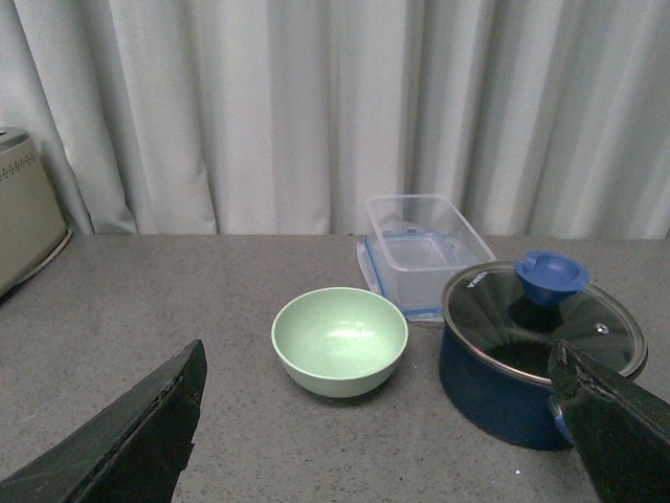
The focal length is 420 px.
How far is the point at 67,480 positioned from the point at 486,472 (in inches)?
13.92

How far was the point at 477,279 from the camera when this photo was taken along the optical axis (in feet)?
1.308

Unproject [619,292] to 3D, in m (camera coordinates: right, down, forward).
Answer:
(0.385, 0.050, 0.561)

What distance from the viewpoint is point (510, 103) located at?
0.607 m

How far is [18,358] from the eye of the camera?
459 mm

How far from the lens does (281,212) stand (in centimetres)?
67.1

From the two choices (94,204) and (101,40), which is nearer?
(101,40)

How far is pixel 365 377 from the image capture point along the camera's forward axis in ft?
1.189

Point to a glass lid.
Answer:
[534, 345]

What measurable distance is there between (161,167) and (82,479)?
0.635 meters

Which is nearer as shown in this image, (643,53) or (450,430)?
(450,430)

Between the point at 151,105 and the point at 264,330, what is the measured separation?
1.175 ft

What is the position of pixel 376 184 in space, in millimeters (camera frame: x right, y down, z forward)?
(64, -111, 652)

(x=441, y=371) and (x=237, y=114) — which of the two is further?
(x=237, y=114)

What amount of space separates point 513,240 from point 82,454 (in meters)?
0.711

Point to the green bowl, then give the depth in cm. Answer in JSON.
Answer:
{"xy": [340, 341], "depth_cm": 46.1}

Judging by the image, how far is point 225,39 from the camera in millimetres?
544

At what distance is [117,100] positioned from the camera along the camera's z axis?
605 mm

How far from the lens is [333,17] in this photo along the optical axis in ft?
1.805
